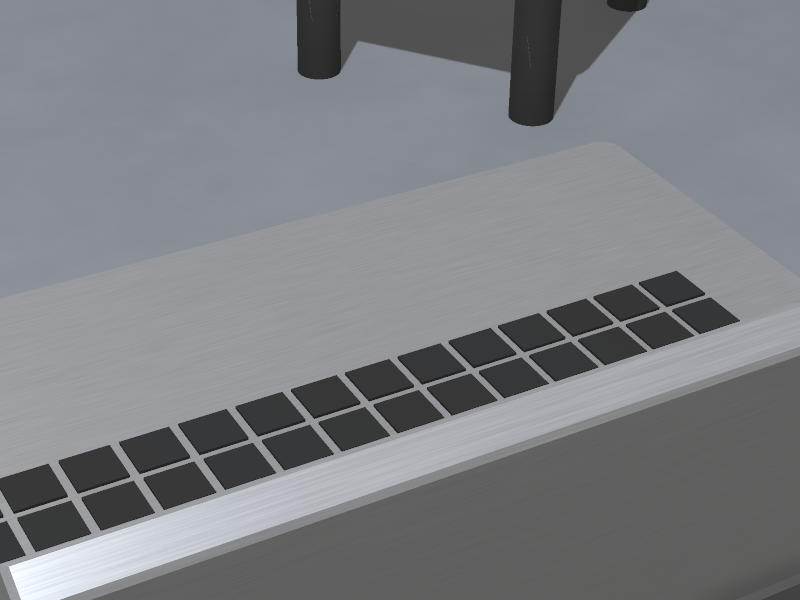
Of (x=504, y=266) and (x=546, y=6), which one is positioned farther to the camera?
(x=546, y=6)

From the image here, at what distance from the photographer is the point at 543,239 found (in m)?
0.624

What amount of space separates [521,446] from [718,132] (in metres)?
0.503

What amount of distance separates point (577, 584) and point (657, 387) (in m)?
0.110

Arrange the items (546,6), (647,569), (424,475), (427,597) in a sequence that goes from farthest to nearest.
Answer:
(546,6)
(647,569)
(427,597)
(424,475)

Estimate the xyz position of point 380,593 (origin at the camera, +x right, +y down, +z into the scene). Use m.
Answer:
(-0.003, 0.047, 0.280)

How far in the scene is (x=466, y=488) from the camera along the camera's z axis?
24.5 cm

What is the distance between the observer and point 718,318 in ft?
1.907

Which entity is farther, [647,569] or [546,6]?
[546,6]

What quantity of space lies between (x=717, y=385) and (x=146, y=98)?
0.516 meters

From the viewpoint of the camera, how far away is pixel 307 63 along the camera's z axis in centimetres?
75.3

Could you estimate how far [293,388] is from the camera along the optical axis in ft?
1.786

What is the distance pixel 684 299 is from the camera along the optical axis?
591mm

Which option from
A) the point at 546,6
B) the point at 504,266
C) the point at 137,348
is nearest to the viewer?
the point at 137,348

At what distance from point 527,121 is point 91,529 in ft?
0.999

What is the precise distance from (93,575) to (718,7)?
2.179ft

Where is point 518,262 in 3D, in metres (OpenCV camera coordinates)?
(0.041, -0.013, 0.611)

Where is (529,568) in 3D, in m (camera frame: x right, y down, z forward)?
(0.023, 0.048, 0.314)

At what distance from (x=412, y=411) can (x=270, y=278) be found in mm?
90

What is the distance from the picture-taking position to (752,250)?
2.034 feet

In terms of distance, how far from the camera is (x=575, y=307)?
1.921 ft

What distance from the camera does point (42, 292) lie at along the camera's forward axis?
23.20 inches
